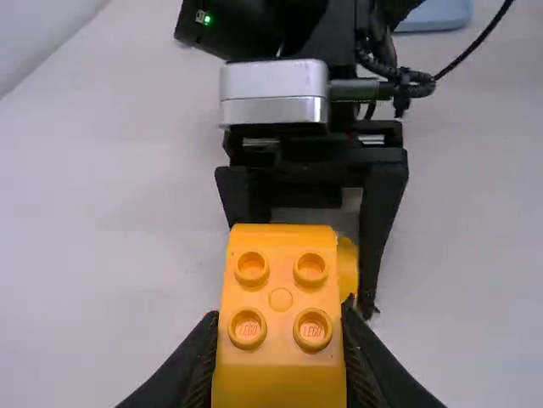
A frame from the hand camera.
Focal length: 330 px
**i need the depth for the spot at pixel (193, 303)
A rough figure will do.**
21 centimetres

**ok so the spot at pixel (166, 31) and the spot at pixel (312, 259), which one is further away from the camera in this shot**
The spot at pixel (166, 31)

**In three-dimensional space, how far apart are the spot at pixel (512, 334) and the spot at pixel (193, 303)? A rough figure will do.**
18 centimetres

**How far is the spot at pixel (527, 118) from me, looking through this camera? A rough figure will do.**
28 centimetres

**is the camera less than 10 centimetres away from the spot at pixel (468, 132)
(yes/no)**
No

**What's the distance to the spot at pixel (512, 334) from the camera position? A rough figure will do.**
18 centimetres

